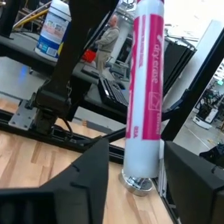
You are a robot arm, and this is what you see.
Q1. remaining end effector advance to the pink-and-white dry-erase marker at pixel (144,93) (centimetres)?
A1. 1.0 cm.

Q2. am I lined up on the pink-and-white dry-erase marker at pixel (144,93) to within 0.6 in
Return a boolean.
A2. False

